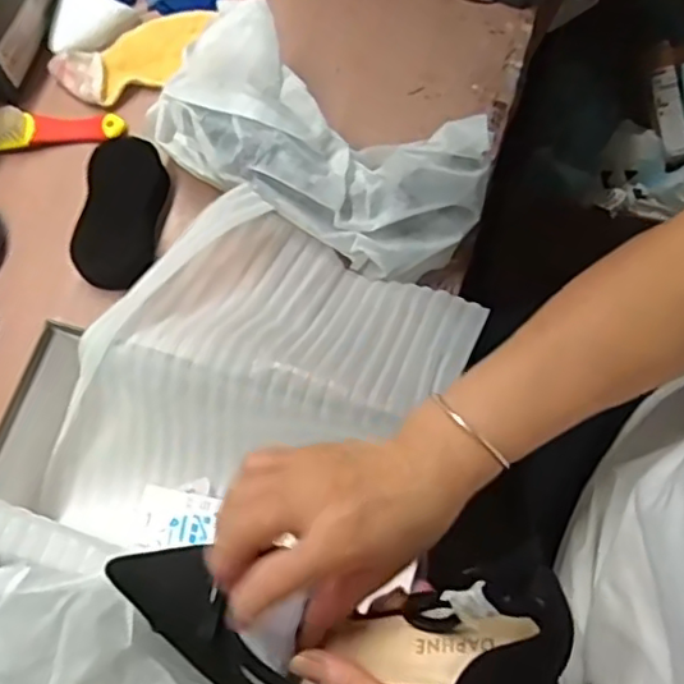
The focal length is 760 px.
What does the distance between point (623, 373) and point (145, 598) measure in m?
0.28

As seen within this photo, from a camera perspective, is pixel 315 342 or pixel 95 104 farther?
pixel 95 104

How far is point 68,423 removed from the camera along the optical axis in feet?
1.82

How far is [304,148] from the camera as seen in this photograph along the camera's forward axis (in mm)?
595

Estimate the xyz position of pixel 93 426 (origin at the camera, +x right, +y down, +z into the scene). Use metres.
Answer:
(-0.183, 0.062, 0.566)

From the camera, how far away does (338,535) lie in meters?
0.37

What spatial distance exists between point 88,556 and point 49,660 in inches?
2.50

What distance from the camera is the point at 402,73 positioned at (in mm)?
699

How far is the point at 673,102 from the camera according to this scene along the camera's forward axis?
3.656ft

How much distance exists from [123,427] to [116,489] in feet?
0.17

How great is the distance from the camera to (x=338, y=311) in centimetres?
57.9

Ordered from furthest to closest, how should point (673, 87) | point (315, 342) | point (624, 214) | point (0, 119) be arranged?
point (673, 87), point (624, 214), point (0, 119), point (315, 342)

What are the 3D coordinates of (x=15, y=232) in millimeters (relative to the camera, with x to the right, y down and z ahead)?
(-286, -97, 664)

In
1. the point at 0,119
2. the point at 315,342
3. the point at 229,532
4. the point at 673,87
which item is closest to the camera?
the point at 229,532

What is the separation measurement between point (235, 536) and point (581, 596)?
0.22 metres

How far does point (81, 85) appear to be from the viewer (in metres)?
0.69

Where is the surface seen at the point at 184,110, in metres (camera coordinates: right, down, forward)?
(-0.128, -0.188, 0.610)

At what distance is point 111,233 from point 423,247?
0.27 meters

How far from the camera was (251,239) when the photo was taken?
0.59m

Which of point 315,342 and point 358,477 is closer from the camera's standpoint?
point 358,477

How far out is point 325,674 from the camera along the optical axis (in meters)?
0.37

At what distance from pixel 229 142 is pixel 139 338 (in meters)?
0.17

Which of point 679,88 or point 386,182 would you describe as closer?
point 386,182
